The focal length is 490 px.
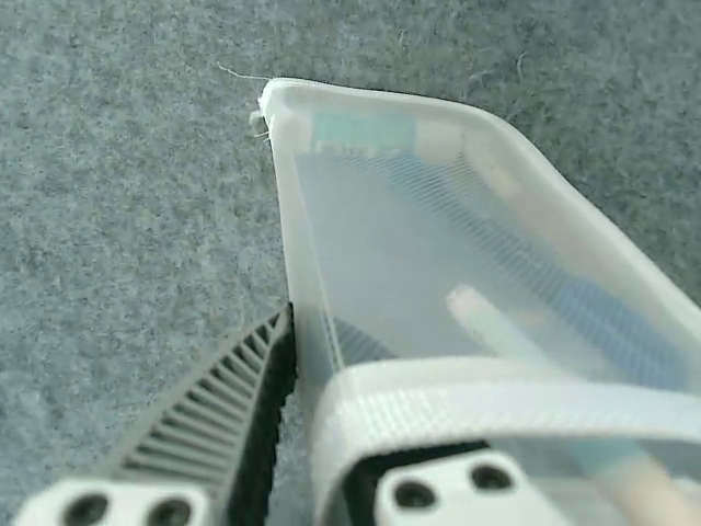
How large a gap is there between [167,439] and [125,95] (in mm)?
218

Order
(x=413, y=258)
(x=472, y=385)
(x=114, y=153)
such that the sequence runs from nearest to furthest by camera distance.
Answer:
(x=472, y=385) → (x=413, y=258) → (x=114, y=153)

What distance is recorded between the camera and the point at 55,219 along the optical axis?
253mm

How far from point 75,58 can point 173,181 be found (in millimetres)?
76

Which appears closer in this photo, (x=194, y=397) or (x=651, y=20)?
(x=194, y=397)

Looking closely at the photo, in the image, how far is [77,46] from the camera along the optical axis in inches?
9.79

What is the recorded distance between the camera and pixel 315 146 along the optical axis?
0.829 ft

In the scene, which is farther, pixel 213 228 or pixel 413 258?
pixel 213 228

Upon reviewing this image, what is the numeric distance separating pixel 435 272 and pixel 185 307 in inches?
5.27

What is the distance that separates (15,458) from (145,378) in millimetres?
78

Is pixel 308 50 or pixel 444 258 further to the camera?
pixel 308 50

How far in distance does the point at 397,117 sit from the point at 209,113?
0.10 m

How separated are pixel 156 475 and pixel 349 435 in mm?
32

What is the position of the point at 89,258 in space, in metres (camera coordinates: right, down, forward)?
(-0.134, -0.004, 0.256)

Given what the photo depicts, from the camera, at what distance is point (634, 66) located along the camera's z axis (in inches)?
11.40

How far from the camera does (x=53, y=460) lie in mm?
260

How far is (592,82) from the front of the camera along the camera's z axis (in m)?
0.29

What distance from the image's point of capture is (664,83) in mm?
292

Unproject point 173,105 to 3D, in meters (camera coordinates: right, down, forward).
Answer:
(-0.091, -0.083, 0.256)

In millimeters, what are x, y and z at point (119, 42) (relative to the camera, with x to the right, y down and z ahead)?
(-116, -113, 251)

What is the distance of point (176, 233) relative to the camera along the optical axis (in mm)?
260

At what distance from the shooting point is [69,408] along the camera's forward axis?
259 mm

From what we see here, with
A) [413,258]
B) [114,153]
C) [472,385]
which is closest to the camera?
[472,385]
